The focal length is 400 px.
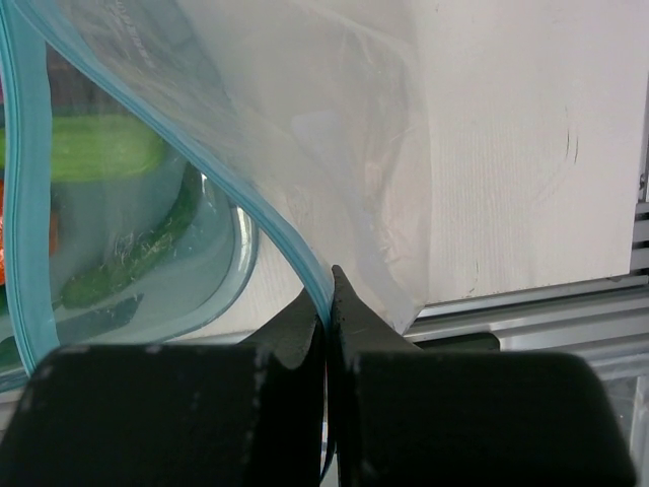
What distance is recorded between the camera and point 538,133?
1.145ft

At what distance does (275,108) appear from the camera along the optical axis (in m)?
0.327

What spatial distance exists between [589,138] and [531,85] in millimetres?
75

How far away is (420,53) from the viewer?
0.323m

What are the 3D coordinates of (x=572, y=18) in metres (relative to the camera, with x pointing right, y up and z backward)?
(0.202, 0.188, -0.325)

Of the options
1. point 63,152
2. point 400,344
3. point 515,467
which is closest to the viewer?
point 515,467

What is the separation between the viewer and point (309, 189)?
0.346 metres

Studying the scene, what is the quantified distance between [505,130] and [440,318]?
0.184 meters

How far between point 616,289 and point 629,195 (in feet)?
0.317

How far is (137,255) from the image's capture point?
0.346 meters

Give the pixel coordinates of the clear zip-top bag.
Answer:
(345, 151)

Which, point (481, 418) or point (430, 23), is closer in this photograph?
point (481, 418)

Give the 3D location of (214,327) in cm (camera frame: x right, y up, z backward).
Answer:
(-10.9, -7.7, -37.7)

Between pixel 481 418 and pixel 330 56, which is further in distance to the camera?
pixel 330 56

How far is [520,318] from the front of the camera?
0.396 meters

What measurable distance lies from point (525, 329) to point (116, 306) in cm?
39.0

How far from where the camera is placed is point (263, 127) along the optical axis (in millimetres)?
330

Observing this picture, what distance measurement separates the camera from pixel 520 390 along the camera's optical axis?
0.036 metres
